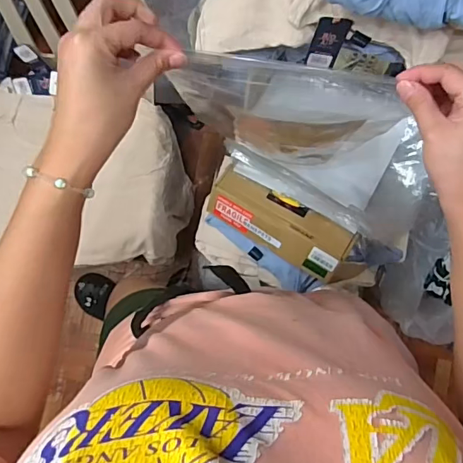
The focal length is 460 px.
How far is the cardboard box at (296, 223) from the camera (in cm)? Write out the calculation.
Edges: (213, 186), (364, 274)
Actual span ≈ 32.6 cm
Apparent span = √((364 - 213)² + (274 - 186)²) = 175 px
Distance from the camera = focal length × actual span / apparent span = 460 × 32.6 / 175 = 85.7 cm
